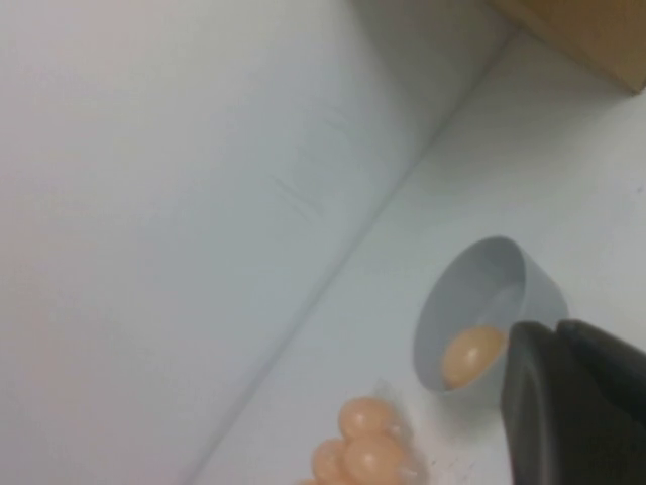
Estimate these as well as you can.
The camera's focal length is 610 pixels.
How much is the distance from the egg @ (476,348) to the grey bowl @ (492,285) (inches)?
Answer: 3.1 inches
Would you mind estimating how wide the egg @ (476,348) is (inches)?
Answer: 1.1 inches
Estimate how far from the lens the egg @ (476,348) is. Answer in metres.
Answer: 0.408 metres
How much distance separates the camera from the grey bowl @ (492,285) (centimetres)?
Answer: 47.0 centimetres
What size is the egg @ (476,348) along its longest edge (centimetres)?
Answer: 4.9 centimetres
